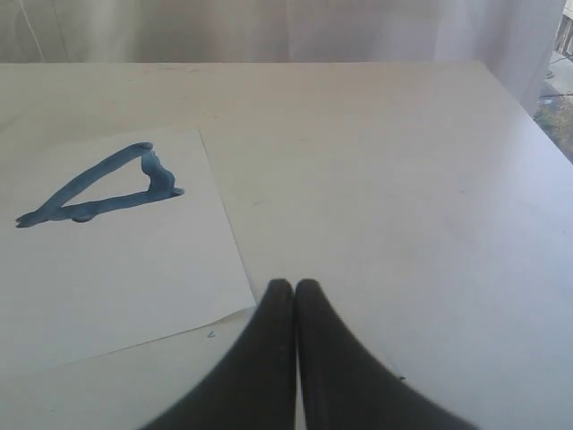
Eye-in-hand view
[request] What's the range from the camera to point 311,135 in millimetres? Number only.
[reply] 504
[request] Estimate the distance from the camera to point 13,19. Answer in millimetres. Number only.
[reply] 796
[request] Say the depth of point 428,82. Answer in millimetres. Number only.
[reply] 621
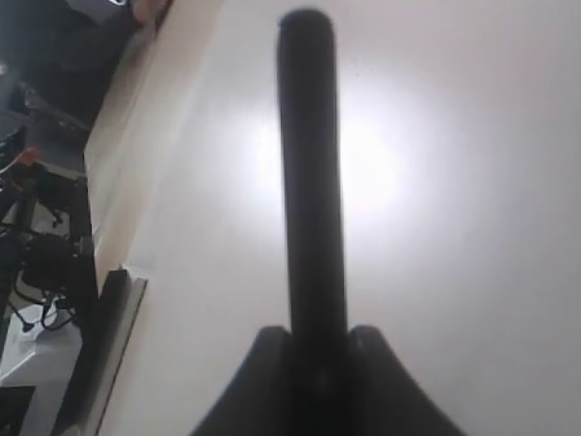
[request] What's the range from the camera to point 321,74 in millimetres? Number only.
[reply] 93
[request] Estimate the distance from the camera to point 373,175. Answer in millimetres. Number only.
[reply] 371
[request] Say the depth of point 212,95. Answer in millimetres. Number only.
[reply] 823
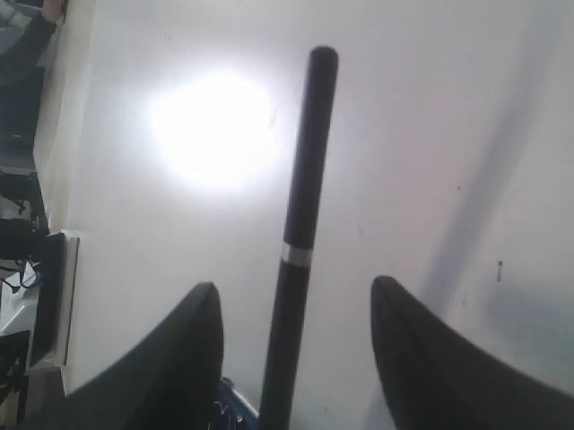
[request] What's the range from the camera to point 291,47 in millimetres? Number only.
[reply] 224
[request] Estimate the distance from the camera to point 43,334. Answer in millimetres. Number only.
[reply] 764
[request] Say the depth of point 449,128. Answer in millimetres. Number only.
[reply] 139
